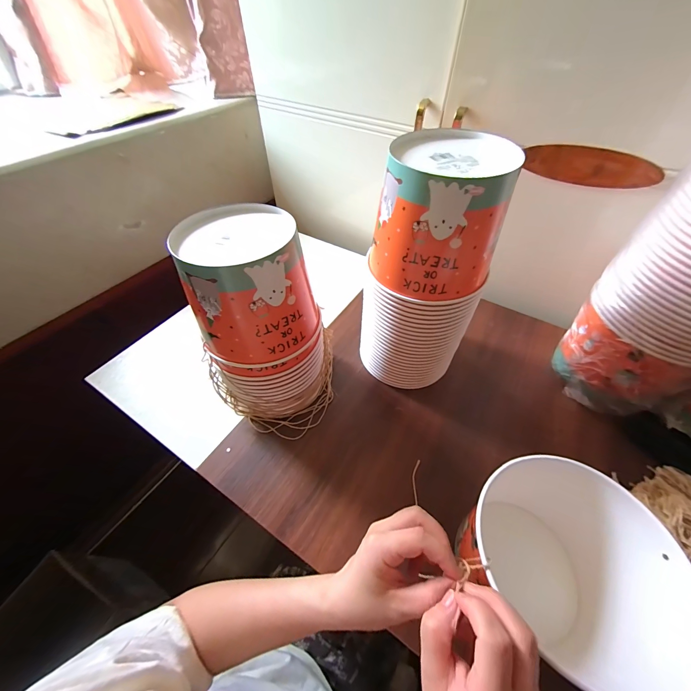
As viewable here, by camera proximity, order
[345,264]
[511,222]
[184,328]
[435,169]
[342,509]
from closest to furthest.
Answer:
1. [435,169]
2. [342,509]
3. [184,328]
4. [345,264]
5. [511,222]

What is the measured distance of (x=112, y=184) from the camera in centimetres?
67.8

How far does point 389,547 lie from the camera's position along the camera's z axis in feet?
0.762

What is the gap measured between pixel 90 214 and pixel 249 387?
62.8 cm

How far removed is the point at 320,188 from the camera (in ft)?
2.978

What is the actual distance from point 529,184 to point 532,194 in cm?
2.5

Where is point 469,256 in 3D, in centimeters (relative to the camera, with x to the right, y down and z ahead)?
(13.1, -9.5, 31.2)

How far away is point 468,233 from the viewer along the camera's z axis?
0.963ft

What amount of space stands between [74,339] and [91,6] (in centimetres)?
112.5

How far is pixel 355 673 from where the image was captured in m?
0.429

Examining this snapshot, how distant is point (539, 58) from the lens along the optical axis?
1.616 feet

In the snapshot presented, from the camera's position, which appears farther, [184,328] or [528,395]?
[184,328]

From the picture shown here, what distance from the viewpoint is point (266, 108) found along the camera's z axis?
751 millimetres

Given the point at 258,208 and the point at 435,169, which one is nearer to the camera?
the point at 435,169

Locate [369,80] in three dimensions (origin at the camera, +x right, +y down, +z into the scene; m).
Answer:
(0.063, -0.684, 0.758)

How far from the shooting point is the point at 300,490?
1.301 ft

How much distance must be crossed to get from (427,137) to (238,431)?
0.462m

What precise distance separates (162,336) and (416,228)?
0.544 meters

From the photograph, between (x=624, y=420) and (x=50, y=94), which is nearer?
(x=624, y=420)

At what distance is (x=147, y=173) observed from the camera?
2.439 ft

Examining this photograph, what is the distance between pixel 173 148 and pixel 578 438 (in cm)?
108.5

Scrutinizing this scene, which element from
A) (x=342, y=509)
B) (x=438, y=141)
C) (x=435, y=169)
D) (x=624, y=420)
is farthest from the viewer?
(x=624, y=420)

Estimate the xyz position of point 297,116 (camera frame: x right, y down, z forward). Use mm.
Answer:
(-128, -614, 787)
